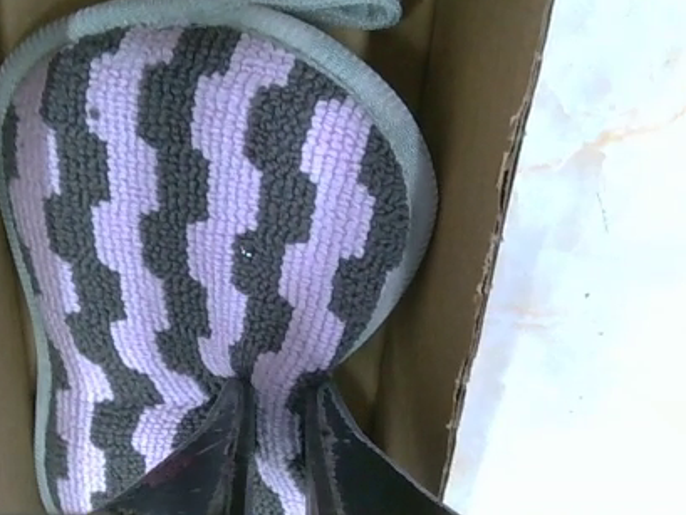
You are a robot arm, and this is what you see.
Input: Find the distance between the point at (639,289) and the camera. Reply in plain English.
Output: It's about 169 millimeters away.
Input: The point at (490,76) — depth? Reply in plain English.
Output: Roughly 105 millimeters from the viewpoint.
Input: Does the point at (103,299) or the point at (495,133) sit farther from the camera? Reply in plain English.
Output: The point at (103,299).
